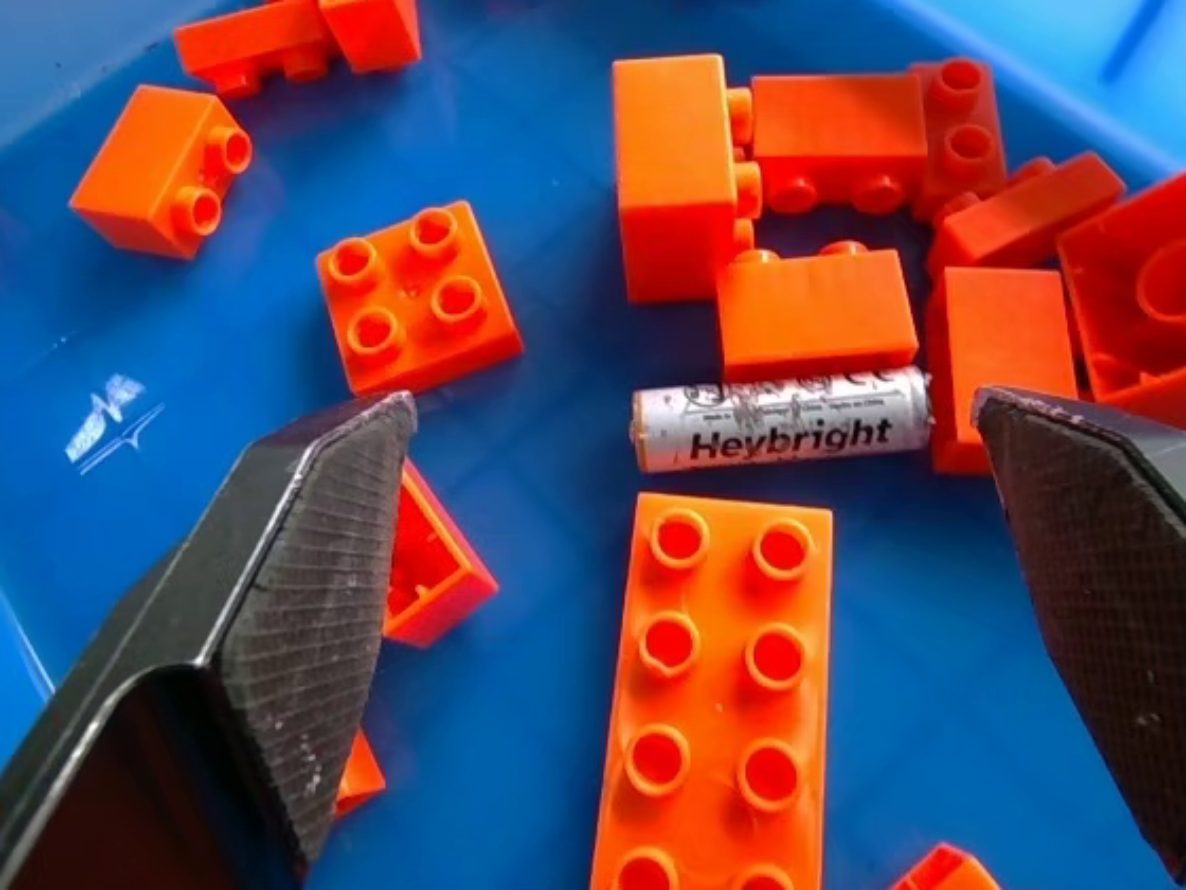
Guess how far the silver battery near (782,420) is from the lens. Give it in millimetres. 138 mm.
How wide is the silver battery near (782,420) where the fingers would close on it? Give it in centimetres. 1.3 cm.
